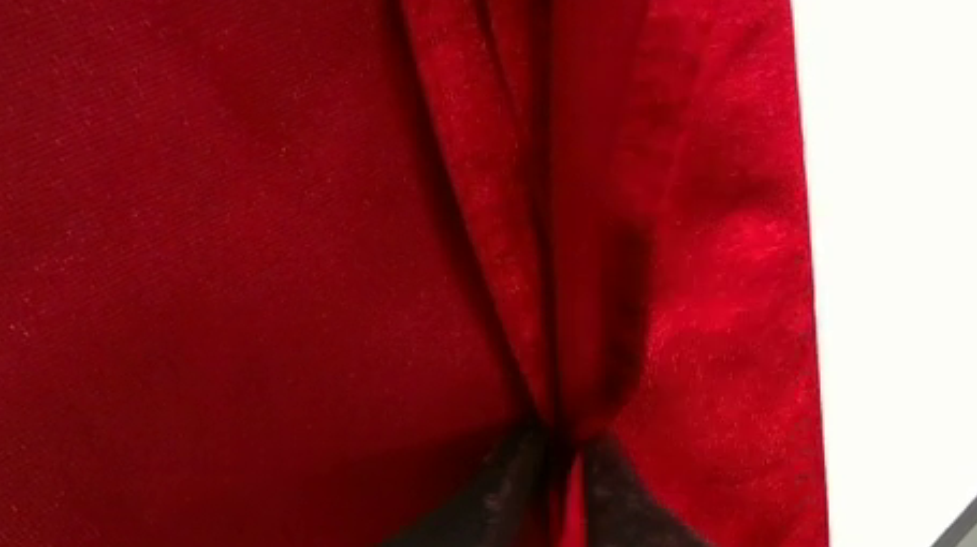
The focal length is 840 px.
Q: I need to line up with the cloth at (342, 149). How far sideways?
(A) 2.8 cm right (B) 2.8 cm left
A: B
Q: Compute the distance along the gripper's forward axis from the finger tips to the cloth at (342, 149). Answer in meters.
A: 0.010 m.
